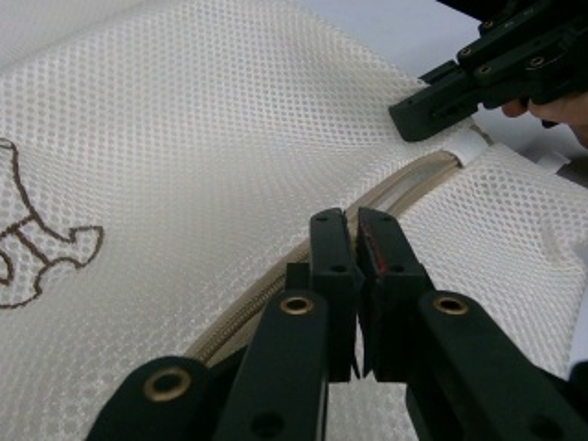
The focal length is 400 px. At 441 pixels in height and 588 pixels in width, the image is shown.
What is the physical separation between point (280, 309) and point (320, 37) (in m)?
0.192

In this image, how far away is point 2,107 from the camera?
0.631ft

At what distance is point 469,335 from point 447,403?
11mm

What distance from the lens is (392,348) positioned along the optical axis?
76 millimetres

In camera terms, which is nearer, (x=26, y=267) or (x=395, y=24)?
(x=26, y=267)

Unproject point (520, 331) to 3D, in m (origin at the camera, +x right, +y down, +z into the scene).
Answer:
(0.086, 0.042, 0.147)

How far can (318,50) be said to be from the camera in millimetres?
223

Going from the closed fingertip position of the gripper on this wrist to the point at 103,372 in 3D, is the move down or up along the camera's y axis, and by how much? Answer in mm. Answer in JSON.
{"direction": "down", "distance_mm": 30}

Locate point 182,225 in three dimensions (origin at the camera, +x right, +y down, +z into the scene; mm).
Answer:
(-50, 2, 184)

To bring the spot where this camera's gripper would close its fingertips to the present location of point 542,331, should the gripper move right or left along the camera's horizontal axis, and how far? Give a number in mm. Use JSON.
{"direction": "right", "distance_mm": 84}

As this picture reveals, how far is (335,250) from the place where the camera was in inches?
3.38

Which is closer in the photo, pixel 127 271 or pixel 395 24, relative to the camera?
pixel 127 271

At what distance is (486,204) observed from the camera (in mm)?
187

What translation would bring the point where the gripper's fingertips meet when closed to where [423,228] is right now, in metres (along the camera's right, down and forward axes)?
(0.042, -0.004, 0.058)

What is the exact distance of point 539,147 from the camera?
27.7cm

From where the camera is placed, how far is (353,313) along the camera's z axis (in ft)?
0.256

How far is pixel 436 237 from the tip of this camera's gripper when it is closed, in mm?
74

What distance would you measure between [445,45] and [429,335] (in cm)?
34.0

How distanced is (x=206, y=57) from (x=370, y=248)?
0.186 metres

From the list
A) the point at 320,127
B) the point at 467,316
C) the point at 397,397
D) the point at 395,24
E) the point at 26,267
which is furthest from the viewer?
the point at 395,24

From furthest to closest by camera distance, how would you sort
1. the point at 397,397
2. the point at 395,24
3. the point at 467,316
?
the point at 395,24, the point at 397,397, the point at 467,316

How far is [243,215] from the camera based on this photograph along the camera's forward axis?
0.182m

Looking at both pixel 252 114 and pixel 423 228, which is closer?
pixel 423 228

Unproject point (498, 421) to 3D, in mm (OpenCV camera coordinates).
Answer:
(24, 24, 46)

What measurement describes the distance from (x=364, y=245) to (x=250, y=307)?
36 millimetres

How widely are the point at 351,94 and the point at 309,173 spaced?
5.5 centimetres

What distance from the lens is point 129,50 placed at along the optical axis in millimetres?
222
